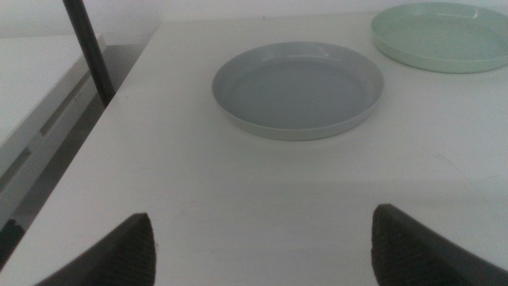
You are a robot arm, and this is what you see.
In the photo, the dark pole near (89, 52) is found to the left of the gripper.
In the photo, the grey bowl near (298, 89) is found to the right of the gripper.
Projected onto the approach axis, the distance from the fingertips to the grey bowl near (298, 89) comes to 31 centimetres.
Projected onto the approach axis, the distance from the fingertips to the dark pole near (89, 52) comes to 32 centimetres.
